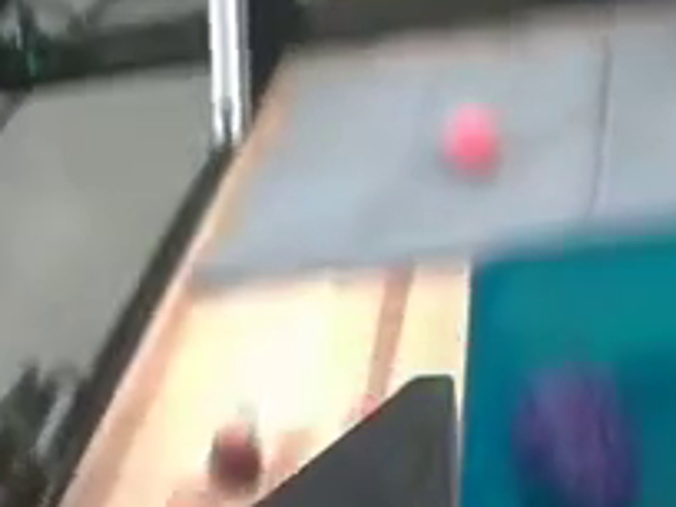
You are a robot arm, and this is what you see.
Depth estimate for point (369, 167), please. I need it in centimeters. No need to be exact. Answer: 64
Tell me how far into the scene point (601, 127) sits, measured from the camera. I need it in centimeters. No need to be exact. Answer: 60
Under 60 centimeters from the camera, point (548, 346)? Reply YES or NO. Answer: YES
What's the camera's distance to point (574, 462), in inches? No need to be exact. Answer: 15
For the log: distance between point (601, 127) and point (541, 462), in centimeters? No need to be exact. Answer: 27
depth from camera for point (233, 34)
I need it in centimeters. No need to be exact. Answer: 73
